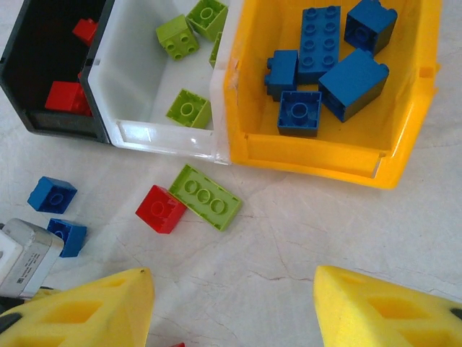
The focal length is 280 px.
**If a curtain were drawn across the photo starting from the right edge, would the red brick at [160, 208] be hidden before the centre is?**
No

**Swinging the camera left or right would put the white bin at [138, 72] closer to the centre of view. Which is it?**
Left

